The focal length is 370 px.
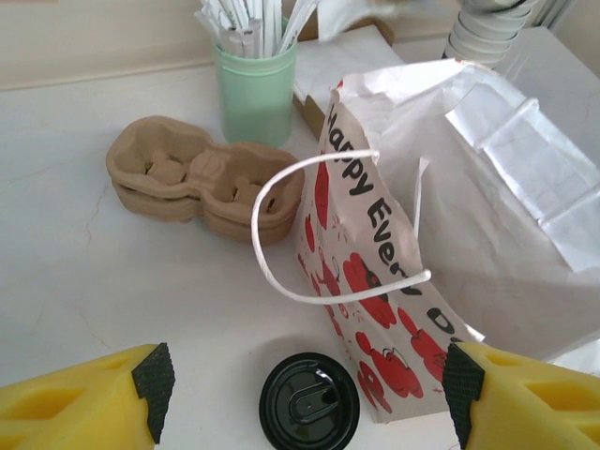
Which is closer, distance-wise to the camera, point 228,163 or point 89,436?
point 89,436

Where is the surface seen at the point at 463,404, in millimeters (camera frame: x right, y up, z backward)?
(38, -41, -84)

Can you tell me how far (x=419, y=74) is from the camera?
26.5 cm

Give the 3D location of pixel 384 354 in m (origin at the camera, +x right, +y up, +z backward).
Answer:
(0.064, -0.099, -0.281)

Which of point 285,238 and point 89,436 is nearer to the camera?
point 89,436

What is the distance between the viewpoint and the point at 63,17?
1.741 feet

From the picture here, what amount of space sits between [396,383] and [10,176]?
0.542 meters

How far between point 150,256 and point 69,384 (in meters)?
0.401

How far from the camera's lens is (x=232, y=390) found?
14.96 inches

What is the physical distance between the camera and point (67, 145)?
0.525 metres

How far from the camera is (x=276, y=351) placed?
1.325 ft

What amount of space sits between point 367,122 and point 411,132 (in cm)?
6.1

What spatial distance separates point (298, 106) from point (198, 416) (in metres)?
0.448

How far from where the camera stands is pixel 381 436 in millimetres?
368

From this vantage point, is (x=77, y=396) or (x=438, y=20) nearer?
(x=77, y=396)

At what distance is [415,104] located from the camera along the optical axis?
288mm

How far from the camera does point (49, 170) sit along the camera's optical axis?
0.501 meters

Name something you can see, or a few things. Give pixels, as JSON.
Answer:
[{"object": "bag", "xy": [394, 282]}]
